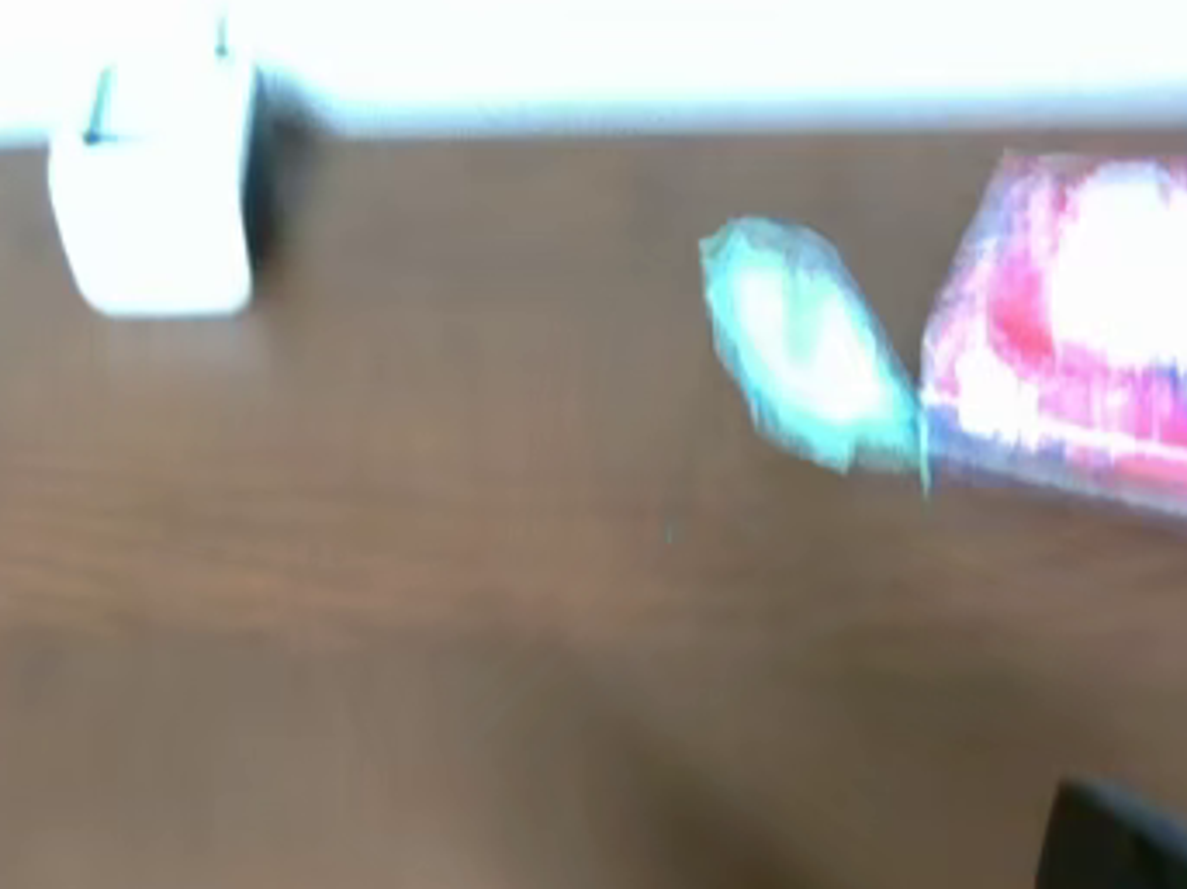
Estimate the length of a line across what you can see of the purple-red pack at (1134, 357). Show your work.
True size: about 13.1 cm
Edge pixels: (1108, 500), (1171, 160)
Apparent size = sqrt((1171 - 1108)^2 + (500 - 160)^2) = 346 px
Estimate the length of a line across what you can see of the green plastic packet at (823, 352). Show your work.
True size: about 5.6 cm
Edge pixels: (744, 394), (876, 325)
Apparent size = sqrt((876 - 744)^2 + (394 - 325)^2) = 149 px
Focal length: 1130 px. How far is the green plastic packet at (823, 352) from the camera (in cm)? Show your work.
Distance from the camera = focal length * true size / apparent size = 1130 * 5.6 / 149 = 42.5 cm
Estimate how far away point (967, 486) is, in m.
0.420
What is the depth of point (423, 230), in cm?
55.3
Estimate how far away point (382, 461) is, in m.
0.457
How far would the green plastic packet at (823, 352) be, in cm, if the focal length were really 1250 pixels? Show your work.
Distance from the camera = focal length * true size / apparent size = 1250 * 5.6 / 149 = 47.0 cm
